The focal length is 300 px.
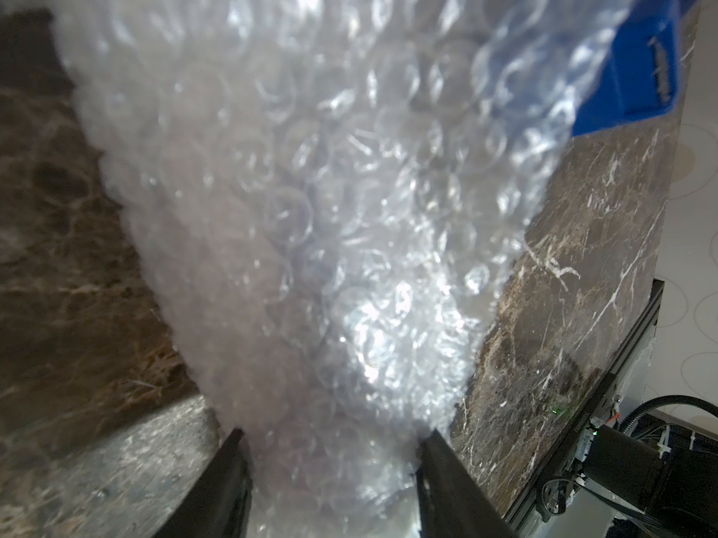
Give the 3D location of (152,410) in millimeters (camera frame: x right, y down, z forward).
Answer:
(-68, 43, 93)

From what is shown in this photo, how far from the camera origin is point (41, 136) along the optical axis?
0.066m

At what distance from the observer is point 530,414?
302 millimetres

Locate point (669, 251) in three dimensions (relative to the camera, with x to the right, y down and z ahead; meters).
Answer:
(0.489, -0.026, 0.526)

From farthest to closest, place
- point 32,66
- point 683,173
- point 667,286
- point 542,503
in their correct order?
1. point 667,286
2. point 683,173
3. point 542,503
4. point 32,66

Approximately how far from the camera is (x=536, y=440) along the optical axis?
0.328 metres

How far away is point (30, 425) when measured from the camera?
0.243 ft

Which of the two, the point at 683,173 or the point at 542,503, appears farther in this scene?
the point at 683,173

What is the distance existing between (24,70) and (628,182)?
17.58 inches

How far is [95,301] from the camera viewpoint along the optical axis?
3.08 inches

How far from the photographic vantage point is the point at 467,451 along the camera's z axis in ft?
0.779

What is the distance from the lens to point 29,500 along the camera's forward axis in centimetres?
7.7

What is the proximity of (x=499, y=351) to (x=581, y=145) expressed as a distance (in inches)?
6.44

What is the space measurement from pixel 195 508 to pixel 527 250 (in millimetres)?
239

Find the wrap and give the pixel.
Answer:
[326, 234]

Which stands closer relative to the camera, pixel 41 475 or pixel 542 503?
pixel 41 475

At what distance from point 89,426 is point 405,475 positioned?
93 millimetres

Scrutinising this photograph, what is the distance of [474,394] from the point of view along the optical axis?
226mm
